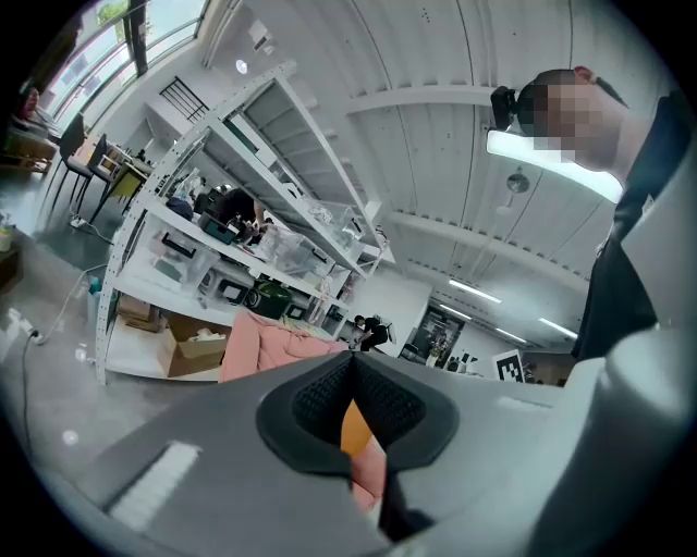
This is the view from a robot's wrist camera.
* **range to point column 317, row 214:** 141 centimetres
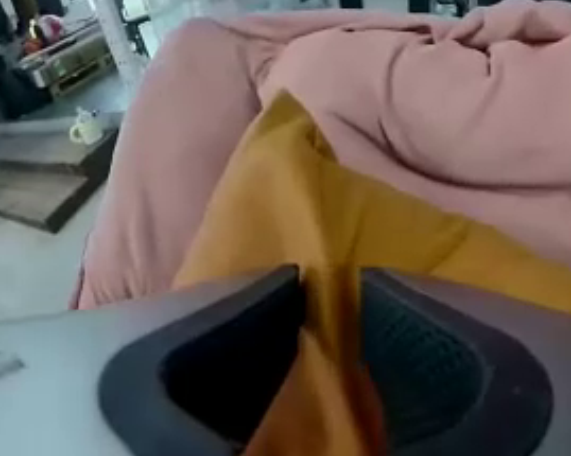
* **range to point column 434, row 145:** 18 centimetres
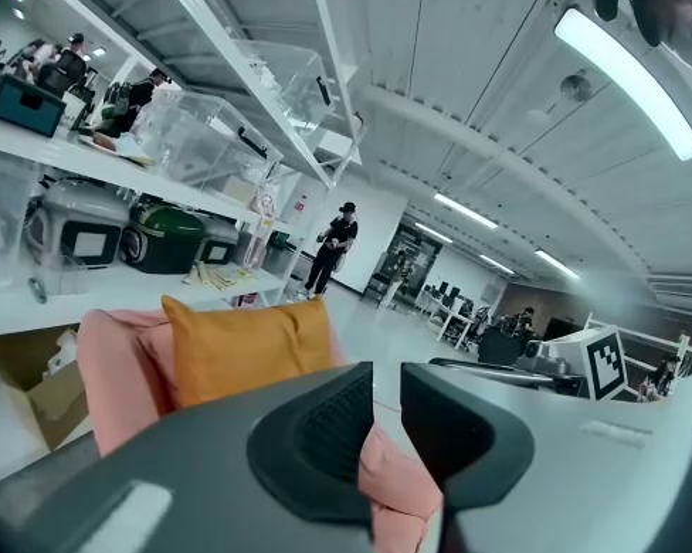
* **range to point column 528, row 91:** 98 centimetres
